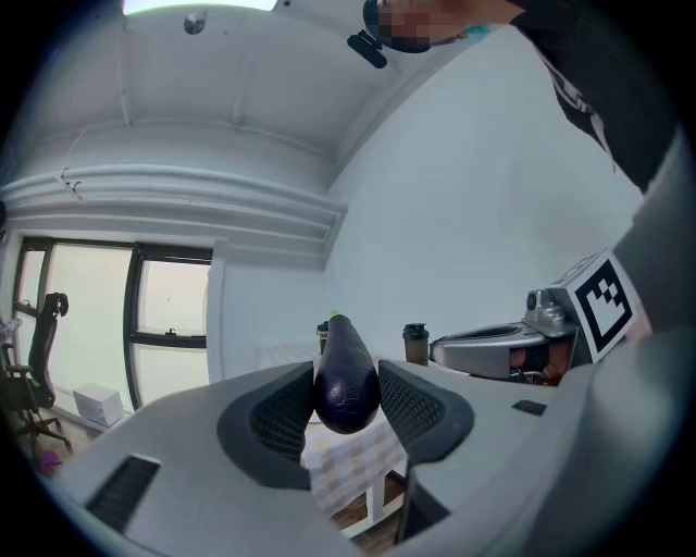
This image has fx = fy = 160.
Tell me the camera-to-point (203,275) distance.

Approximately 126.3 cm

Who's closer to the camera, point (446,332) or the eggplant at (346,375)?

The eggplant at (346,375)

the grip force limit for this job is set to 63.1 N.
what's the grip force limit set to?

The grip force limit is set to 63.1 N.

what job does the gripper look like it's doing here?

picking up an eggplant

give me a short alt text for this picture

Fisheye view of a gripper holding an eggplant in a bright white room.

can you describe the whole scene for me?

A gripper with dark textured fingers holds a dark purple vegetable above a table with a checkered cloth, in a white-walled room with pipes along the wall. A person in dark clothing is at the upper right, near a second gripper-like device with a black and white square marker. On the left there are windows, an office chair and a white box on the floor.

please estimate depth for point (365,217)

Approximately 110.9 cm

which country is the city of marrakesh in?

Marrakesh is in Morocco.

